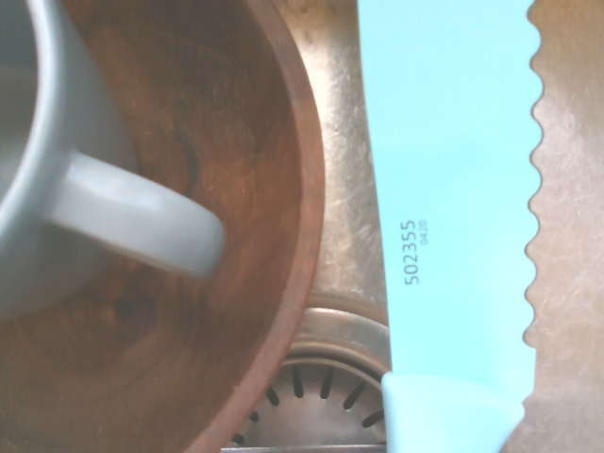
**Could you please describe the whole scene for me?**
A grey mug sits inside a brown wooden bowl on the left, and a light blue knife with a wavy serrated edge is on the right. They appear to be in a metal sink, with part of a slotted drain visible at the bottom.

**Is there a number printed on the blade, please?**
Yes, there is a number printed on the blade.

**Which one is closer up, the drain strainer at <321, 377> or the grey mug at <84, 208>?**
The grey mug.

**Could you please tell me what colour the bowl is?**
The bowl is brown.

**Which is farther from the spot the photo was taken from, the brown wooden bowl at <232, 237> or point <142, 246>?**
The brown wooden bowl at <232, 237>.

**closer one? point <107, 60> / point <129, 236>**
Point <129, 236>.

